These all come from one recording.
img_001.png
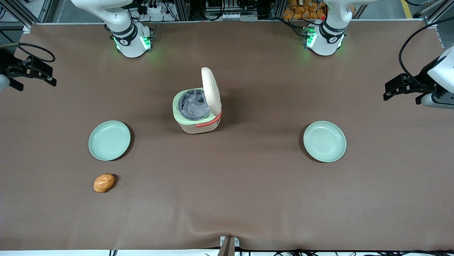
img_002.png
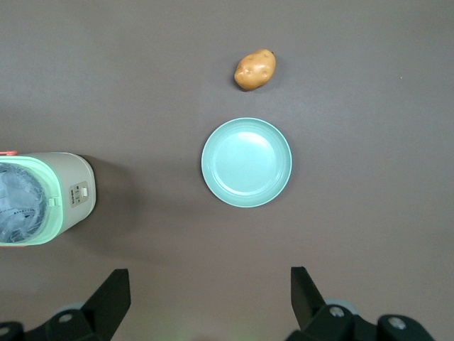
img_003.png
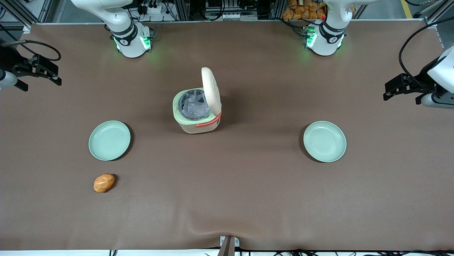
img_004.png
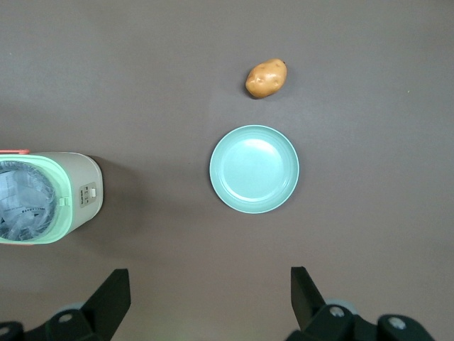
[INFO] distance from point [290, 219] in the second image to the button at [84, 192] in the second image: 0.457 m
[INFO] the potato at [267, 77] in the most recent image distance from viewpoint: 0.556 m
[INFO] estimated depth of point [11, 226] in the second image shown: 0.477 m
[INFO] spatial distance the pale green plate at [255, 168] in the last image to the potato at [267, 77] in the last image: 0.198 m
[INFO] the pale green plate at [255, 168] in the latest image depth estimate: 0.625 m
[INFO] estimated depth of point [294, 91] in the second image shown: 0.603 m
